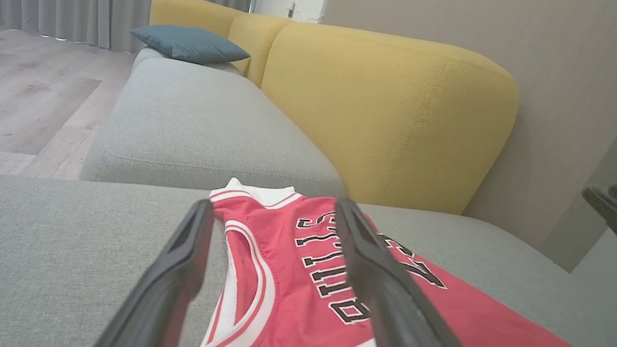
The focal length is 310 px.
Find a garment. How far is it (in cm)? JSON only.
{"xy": [289, 341], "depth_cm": 23.4}
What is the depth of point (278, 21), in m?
1.636
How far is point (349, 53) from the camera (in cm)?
89.2
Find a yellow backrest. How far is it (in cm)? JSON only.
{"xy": [401, 103], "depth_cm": 66.2}
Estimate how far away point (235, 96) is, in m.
1.083
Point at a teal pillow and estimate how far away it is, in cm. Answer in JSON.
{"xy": [194, 45], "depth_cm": 155.7}
